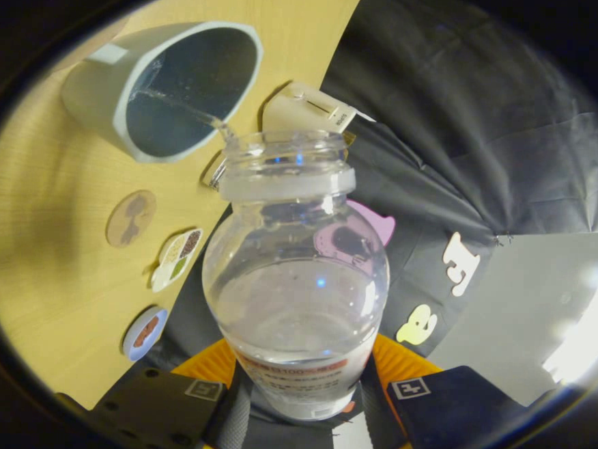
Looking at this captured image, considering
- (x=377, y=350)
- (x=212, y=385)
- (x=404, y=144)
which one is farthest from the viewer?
(x=404, y=144)

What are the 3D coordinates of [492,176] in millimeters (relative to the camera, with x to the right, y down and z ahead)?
(864, -273, 706)

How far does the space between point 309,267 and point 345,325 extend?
0.080 ft

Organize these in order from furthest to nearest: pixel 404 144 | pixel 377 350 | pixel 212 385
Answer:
pixel 404 144 > pixel 377 350 > pixel 212 385

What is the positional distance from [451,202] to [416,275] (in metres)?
0.460

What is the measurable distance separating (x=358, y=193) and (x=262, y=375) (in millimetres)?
837

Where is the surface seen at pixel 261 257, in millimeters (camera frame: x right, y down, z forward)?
(-11, 11, 66)

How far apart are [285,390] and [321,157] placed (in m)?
0.107

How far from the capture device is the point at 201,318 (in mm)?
706

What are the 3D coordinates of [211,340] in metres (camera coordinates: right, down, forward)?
(-0.341, 0.497, 0.698)

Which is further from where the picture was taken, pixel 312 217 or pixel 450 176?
pixel 450 176

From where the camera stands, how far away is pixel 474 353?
35.11 inches

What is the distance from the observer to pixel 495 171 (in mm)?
679

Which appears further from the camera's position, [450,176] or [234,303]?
[450,176]

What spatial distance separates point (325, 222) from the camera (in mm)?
68

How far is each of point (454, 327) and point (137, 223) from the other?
4.770ft

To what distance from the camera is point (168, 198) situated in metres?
0.310

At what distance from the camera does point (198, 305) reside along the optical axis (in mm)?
713

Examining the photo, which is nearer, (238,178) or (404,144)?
(238,178)

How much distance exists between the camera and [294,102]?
0.351 meters

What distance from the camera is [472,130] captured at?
1.949 feet

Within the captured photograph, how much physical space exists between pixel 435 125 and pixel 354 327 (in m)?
0.934

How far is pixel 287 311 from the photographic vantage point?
0.204 feet
